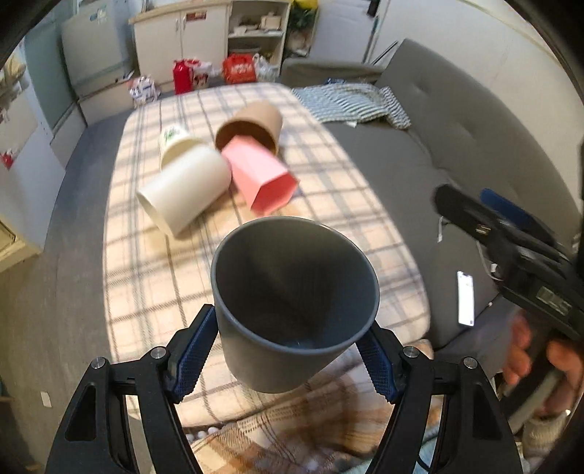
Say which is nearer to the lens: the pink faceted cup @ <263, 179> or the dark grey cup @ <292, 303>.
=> The dark grey cup.
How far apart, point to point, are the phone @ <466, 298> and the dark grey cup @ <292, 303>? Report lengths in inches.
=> 24.5 inches.
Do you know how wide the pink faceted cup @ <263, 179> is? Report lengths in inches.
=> 2.3 inches.
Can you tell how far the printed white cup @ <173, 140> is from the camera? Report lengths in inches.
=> 9.2 inches.
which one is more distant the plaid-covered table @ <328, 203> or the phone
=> The phone.
